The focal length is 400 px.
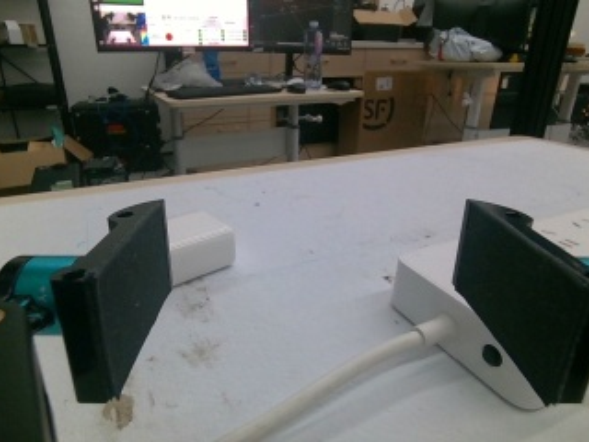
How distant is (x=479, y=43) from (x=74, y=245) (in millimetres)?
2622

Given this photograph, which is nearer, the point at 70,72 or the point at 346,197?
the point at 346,197

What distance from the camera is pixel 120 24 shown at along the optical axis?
1324 millimetres

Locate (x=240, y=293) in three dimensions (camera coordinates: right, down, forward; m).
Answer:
(-0.032, 0.043, 0.235)

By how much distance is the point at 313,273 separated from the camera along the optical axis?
259 millimetres

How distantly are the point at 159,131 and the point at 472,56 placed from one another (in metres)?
1.889

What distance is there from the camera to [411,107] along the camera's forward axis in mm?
2805

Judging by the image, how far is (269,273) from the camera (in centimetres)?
25.7

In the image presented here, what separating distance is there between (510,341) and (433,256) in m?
0.136

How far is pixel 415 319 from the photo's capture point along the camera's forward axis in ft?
0.682

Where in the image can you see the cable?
(339, 378)

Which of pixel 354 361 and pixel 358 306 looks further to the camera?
pixel 358 306

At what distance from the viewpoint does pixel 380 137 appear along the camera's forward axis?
9.127 feet

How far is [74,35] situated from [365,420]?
294.8 centimetres

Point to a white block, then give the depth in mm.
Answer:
(199, 247), 242 mm

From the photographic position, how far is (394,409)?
16.2 cm

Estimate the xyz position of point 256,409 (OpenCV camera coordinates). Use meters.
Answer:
(-0.015, 0.076, 0.159)

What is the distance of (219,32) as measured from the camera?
4.799ft

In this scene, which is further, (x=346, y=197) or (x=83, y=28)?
(x=83, y=28)
